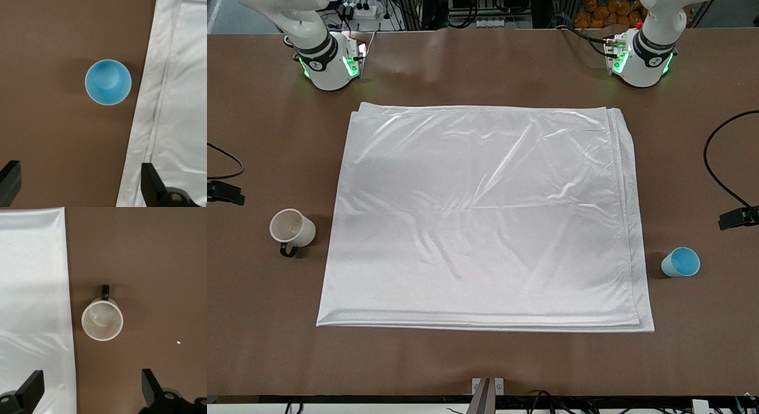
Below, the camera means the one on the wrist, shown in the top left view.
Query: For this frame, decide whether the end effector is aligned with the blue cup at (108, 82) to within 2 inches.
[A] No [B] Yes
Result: [A] No
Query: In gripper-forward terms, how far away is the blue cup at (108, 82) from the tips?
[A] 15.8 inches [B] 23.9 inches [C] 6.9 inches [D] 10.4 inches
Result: [D] 10.4 inches
